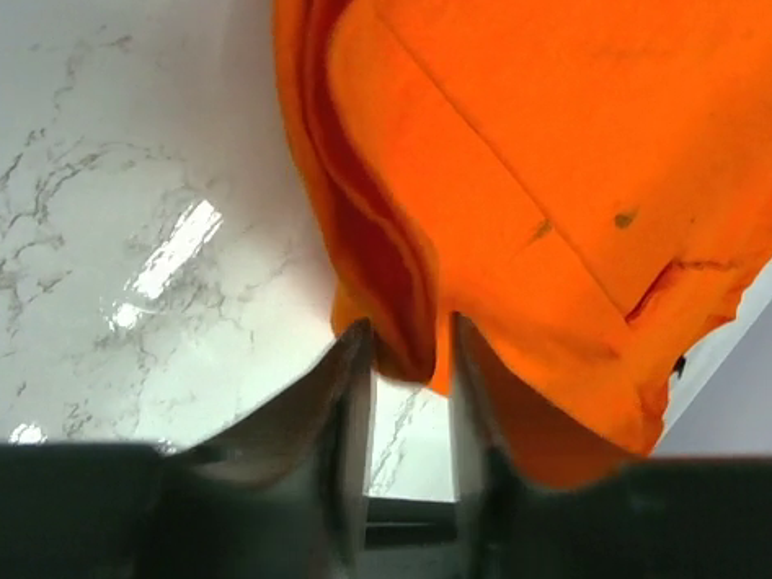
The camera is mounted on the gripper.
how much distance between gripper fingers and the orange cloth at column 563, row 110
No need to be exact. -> ~154mm
